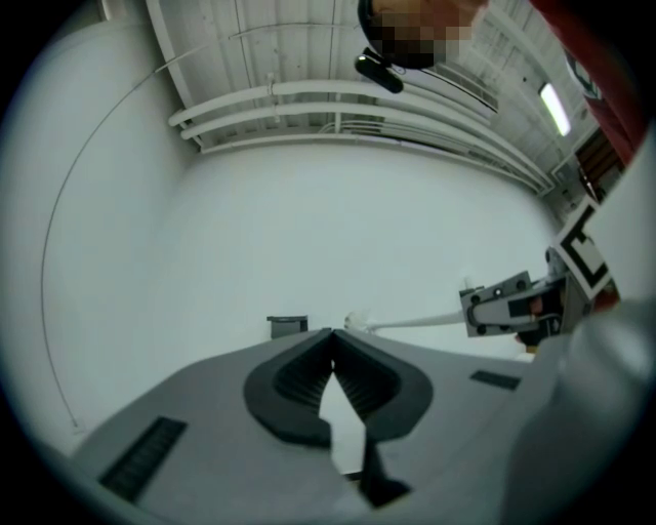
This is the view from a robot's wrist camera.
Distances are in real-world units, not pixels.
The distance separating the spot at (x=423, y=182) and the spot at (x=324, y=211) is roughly 86.7 centimetres.
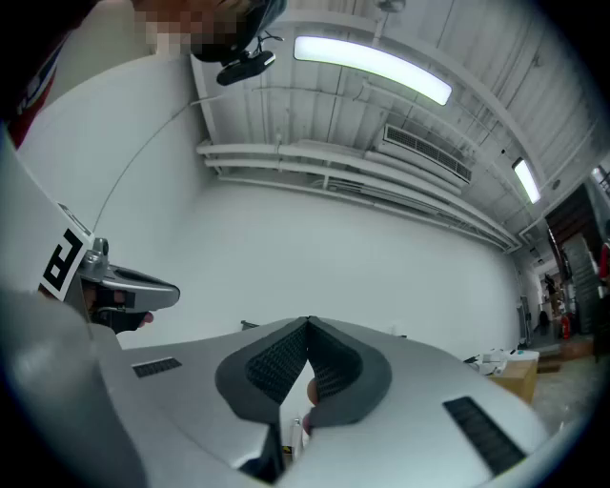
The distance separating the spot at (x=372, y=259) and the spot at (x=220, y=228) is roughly 153.2 centimetres.
